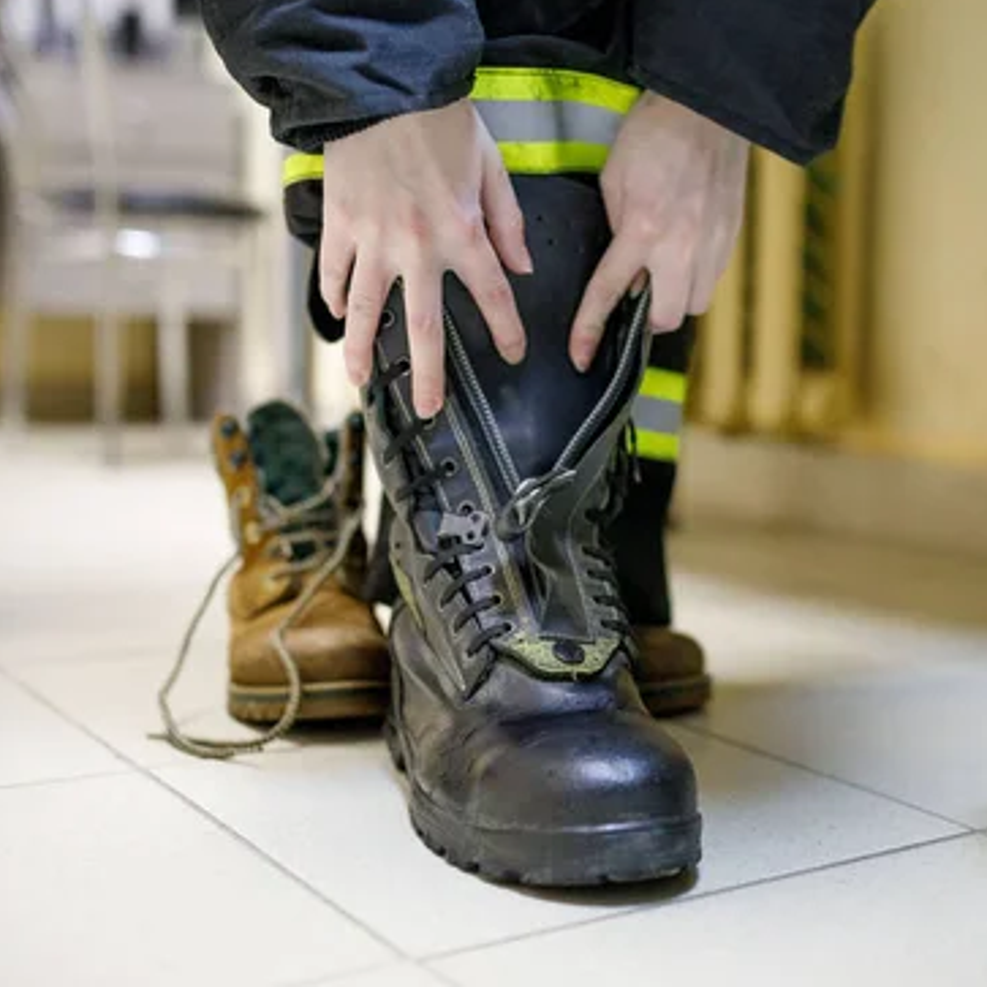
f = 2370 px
Operator: Which one is closer to the lens, the black firefighter boot at (526, 585) or the brown leather boot at (295, 558), in this image?
A) the black firefighter boot
B) the brown leather boot
Robot: A) the black firefighter boot
Operator: what depth is point (267, 501) at
A) 51 cm
B) 135 cm
C) 222 cm
D) 83 cm
Robot: B) 135 cm
Operator: What distance separates point (469, 441) from the camera?
A) 173 cm
B) 271 cm
C) 426 cm
D) 110 cm
Robot: D) 110 cm
Operator: I need the actual distance from the black firefighter boot at (526, 585) to point (469, 441), not the on-screen one.
A) 16 cm
B) 7 cm
C) 35 cm
Robot: B) 7 cm
Operator: Could you estimate how far point (463, 275) is from the camera?
A) 389 cm
B) 205 cm
C) 108 cm
Robot: C) 108 cm
Operator: How far is point (455, 596) from me, looking through this camera?
A) 186 cm
B) 108 cm
Robot: B) 108 cm
